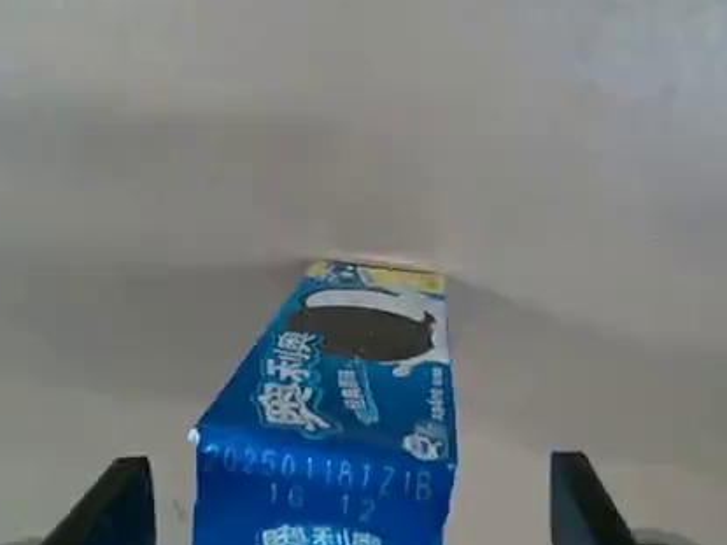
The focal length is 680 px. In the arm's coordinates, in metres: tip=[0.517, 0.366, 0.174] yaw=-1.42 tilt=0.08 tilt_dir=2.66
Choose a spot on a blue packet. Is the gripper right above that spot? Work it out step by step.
Blue packet: at (330, 465)
Going straight down, the gripper lands at: (358, 452)
Offset right in the picture: about -0.006 m
Offset up in the picture: about 0.000 m
Picture right, in the arm's axes = (cos(yaw), sin(yaw)) = (cos(-1.42), sin(-1.42)) = (0.150, -0.989)
Picture up, in the arm's axes = (-sin(yaw), cos(yaw)) = (0.989, 0.150)
Move = offset right * picture right + offset up * picture up = -0.006 * (0.150, -0.989) + 0.000 * (0.989, 0.150) = (-0.001, 0.006) m
New position = tip + move = (0.517, 0.366) + (-0.001, 0.006) = (0.516, 0.372) m
Length of the move = sqrt((-0.001)^2 + 0.006^2) = 0.006 m
Lined up (within 0.02 m)? 0.006 < 0.02, so yes
